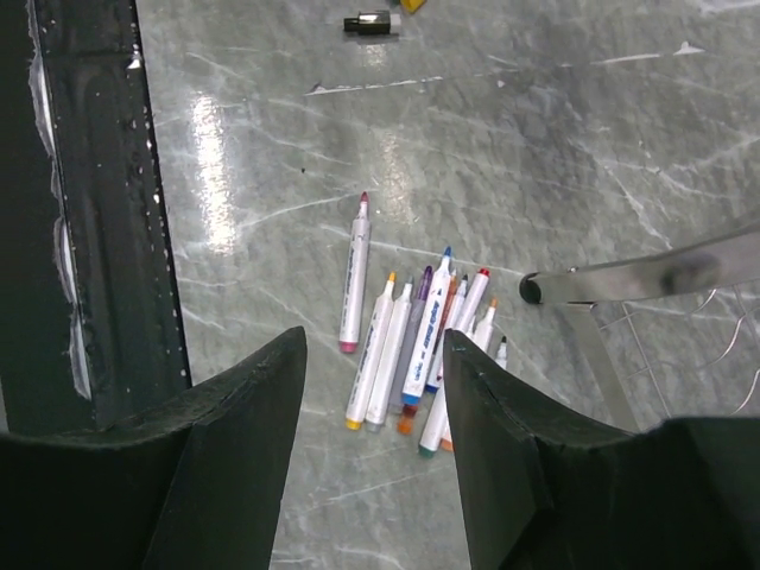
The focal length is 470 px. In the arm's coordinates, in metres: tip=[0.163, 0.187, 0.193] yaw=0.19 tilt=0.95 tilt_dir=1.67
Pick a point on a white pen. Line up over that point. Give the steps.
White pen: at (384, 305)
Where the gripper would land: (355, 326)
Gap right in the image ≈ 0.020 m
Gap up in the image ≈ 0.014 m
Image right, in the arm's axes = (cos(yaw), sin(yaw)) = (cos(0.19), sin(0.19)) = (0.982, 0.189)
Image up, in the arm's axes = (-sin(yaw), cos(yaw)) = (-0.189, 0.982)
Move = gap right * image right + gap up * image up = 0.020 * (0.982, 0.189) + 0.014 * (-0.189, 0.982) = (0.017, 0.018) m
New position = tip + move = (0.163, 0.187) + (0.017, 0.018) = (0.180, 0.205) m
Length of the move = sqrt(0.017^2 + 0.018^2) = 0.025 m
Already lined up (within 0.02 m)? 0.025 >= 0.02, so no
